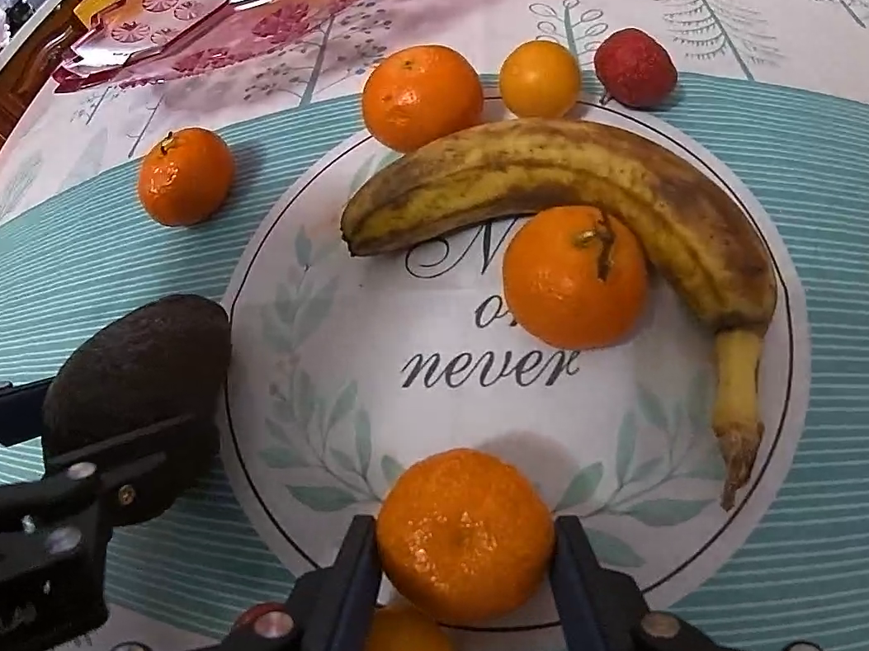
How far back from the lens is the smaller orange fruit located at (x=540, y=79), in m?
0.152
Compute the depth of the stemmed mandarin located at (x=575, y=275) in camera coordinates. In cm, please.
11.8
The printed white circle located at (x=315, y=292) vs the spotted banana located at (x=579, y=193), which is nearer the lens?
spotted banana
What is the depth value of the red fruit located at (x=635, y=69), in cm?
14.7
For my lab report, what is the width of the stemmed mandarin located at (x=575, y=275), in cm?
3.9
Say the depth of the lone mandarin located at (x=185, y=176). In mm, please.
166
